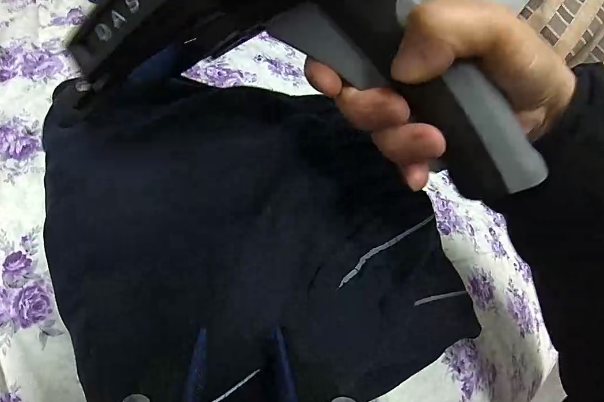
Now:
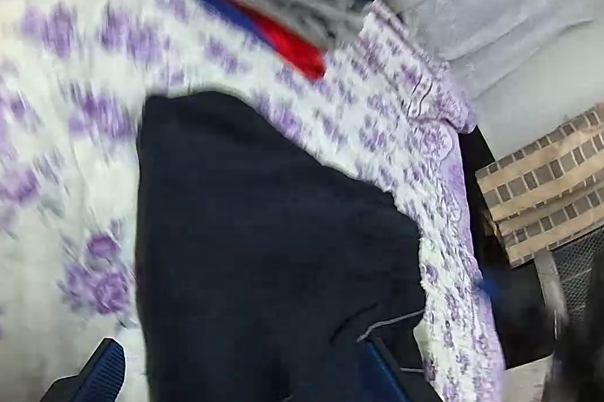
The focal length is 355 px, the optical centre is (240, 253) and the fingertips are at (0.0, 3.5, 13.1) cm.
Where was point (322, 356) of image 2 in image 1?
[301, 312]
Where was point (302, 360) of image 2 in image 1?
[275, 324]
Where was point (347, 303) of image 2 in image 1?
[314, 244]
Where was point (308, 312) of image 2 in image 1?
[266, 269]
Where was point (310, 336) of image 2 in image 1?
[277, 295]
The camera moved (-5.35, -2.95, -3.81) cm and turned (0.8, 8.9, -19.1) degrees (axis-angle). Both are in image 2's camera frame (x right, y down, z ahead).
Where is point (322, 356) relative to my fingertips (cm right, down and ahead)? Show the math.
In image 1: (301, 312)
Lens distortion: small
Without the rotation = (301, 312) rotated by (-0.8, -8.9, 19.1) degrees = (223, 324)
Disparity in x = 223 - 322 = -99 px
Pixels from centre = 223 - 240 = -17 px
Depth = (focal length · move right - pixels from centre · move ahead) / disparity = (355 · (-5.35) - (-17) · (-3.81)) / (-99) = (-1899.25 - 64.77) / (-99) = -1964.02 / (-99) = 19.8 cm
Right of the camera ≈ 4.8 cm
Down from the camera ≈ 6.0 cm
Offset = (right, down, depth) - fingertips = (4.8, 6.0, 19.8) - (0.0, 3.5, 13.1) = (4.8, 2.5, 6.7) cm
Between the fingers? no
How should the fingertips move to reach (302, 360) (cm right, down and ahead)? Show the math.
In image 1: (275, 324)
Lens distortion: small
Without the rotation = (275, 324) rotated by (-0.8, -8.9, 19.1) degrees = (195, 328)
Disparity in x = 195 - 302 = -107 px
Pixels from centre = 195 - 240 = -45 px
Depth = (focal length · move right - pixels from centre · move ahead) / disparity = (355 · (-5.35) - (-45) · (-3.81)) / (-107) = (-1899.25 - 171.45) / (-107) = -2070.7 / (-107) = 19.4 cm
Right of the camera ≈ 3.5 cm
Down from the camera ≈ 6.1 cm
Offset = (right, down, depth) - fingertips = (3.5, 6.1, 19.4) - (0.0, 3.5, 13.1) = (3.5, 2.6, 6.3) cm
Between the fingers? no
